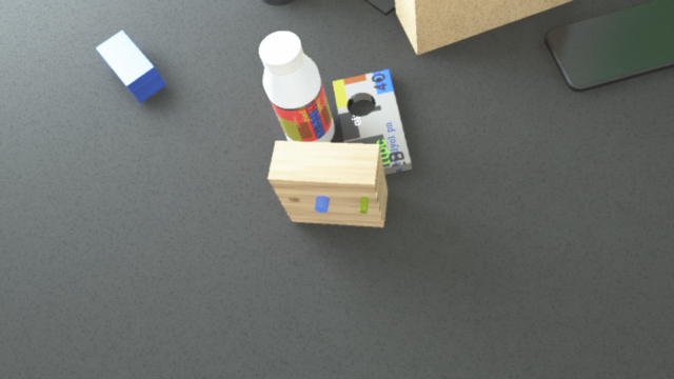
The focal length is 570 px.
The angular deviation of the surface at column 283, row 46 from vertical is 90°.
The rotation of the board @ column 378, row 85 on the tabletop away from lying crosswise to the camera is 82°.
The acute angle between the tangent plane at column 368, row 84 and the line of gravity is 90°.
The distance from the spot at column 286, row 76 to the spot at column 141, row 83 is 7 inches.
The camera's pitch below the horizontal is 62°.
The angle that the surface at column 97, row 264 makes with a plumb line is 90°.
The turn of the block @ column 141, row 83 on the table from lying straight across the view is 51°.
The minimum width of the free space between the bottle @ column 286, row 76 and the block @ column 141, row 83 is 5 inches.
